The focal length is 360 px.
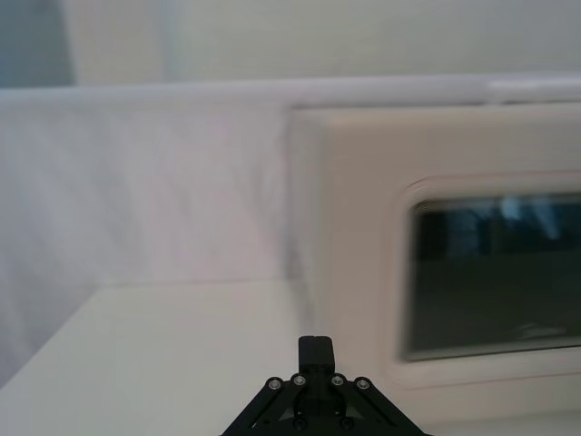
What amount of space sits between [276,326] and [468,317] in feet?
0.786

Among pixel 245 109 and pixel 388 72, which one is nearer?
pixel 245 109

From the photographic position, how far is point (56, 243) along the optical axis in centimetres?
51.0

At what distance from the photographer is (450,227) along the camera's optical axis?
0.232 m

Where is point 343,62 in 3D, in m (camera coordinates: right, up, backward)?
(0.078, 0.246, -0.565)

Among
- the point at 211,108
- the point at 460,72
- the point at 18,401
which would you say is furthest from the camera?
the point at 460,72

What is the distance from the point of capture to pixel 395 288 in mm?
238

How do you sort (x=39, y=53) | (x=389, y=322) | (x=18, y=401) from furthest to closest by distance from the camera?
(x=39, y=53) → (x=18, y=401) → (x=389, y=322)

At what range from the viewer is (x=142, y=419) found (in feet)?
1.013

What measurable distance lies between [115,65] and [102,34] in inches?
1.81

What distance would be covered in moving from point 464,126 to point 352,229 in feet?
0.285

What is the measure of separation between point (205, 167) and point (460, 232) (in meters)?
0.356

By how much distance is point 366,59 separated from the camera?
56.9cm

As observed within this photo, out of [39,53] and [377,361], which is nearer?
[377,361]

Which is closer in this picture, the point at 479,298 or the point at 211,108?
the point at 479,298

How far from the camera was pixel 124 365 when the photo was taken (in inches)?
14.67

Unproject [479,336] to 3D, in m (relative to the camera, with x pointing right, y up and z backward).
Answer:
(0.136, -0.087, -0.262)

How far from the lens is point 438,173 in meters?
0.213

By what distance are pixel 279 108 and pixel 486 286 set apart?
13.18 inches

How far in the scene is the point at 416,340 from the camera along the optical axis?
25.6cm

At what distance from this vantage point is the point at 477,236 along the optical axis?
9.36 inches

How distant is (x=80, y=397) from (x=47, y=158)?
1.020ft

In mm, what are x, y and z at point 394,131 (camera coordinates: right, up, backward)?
(57, 49, -202)
